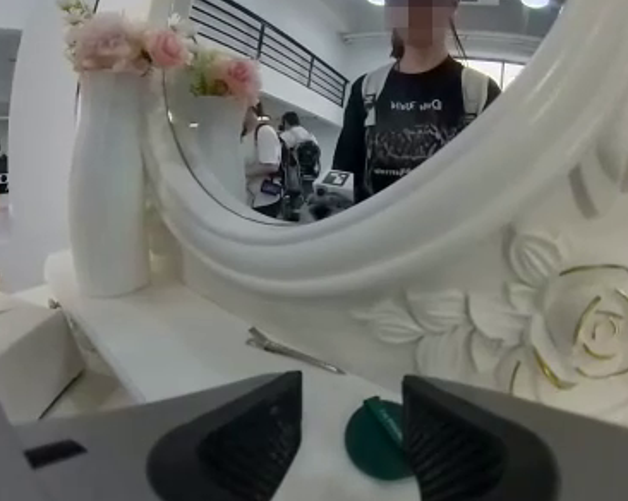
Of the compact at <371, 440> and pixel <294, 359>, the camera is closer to the compact at <371, 440>.
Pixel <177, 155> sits 286 mm from the camera.
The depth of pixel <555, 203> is 89 mm.
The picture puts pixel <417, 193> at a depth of 120 mm.
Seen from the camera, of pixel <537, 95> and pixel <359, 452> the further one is pixel <359, 452>.
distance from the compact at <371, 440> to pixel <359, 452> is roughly 10 mm
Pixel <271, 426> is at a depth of 73 mm.
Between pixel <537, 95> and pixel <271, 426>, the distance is 169 mm.
